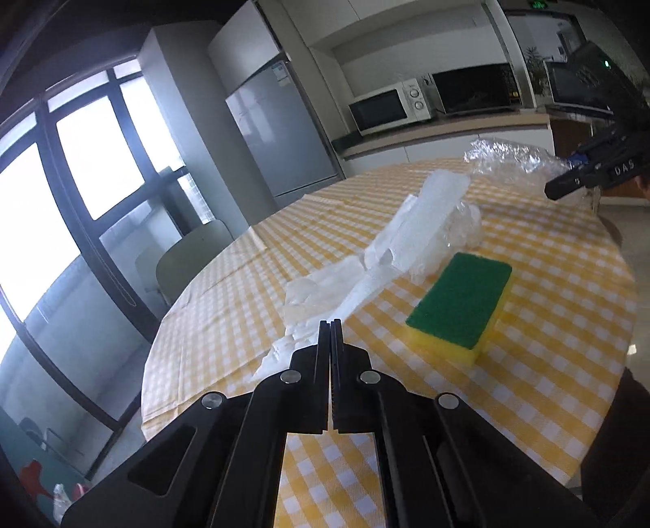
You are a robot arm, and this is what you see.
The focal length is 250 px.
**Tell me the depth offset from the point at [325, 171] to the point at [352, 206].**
about -0.86 m

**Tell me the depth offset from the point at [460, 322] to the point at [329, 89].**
about 1.12 m

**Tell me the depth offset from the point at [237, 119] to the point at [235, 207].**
about 0.33 m

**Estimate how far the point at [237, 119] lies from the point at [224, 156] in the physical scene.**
about 0.28 m

